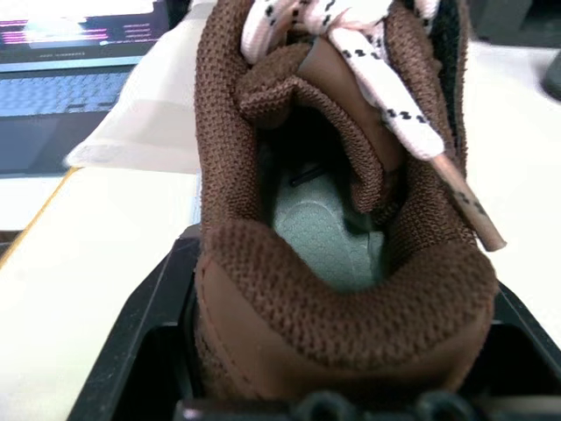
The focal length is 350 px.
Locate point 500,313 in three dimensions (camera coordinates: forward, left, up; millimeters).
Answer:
(64, -42, -19)

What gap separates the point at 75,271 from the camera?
7.63 inches

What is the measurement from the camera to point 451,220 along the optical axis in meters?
0.062

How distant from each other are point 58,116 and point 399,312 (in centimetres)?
48.3

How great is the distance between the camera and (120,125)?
11.23 inches

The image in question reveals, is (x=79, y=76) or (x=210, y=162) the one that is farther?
(x=79, y=76)

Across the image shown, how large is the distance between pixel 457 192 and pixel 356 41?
32mm

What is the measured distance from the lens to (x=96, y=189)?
237mm

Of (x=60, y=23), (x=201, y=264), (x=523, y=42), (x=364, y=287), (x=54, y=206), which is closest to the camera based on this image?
(x=201, y=264)

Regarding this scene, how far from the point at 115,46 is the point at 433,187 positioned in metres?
0.533

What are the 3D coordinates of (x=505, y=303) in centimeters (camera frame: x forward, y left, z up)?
(6.6, -4.4, -1.8)

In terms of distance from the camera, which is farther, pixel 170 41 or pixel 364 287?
pixel 170 41

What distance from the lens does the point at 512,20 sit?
0.337 meters

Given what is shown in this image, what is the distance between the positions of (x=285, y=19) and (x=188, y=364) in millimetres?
66

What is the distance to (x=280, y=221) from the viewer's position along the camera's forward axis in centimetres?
9.3

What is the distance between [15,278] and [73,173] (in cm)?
8.8

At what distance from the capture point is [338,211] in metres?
0.092

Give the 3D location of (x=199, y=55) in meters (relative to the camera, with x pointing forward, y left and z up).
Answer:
(0.067, 0.016, 0.030)

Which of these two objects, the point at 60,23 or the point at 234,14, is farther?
the point at 60,23

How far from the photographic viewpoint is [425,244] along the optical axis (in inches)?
2.49

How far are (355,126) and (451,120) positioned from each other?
0.064 ft

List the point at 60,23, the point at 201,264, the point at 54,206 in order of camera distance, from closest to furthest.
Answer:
the point at 201,264, the point at 54,206, the point at 60,23

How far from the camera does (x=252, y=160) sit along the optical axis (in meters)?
0.066
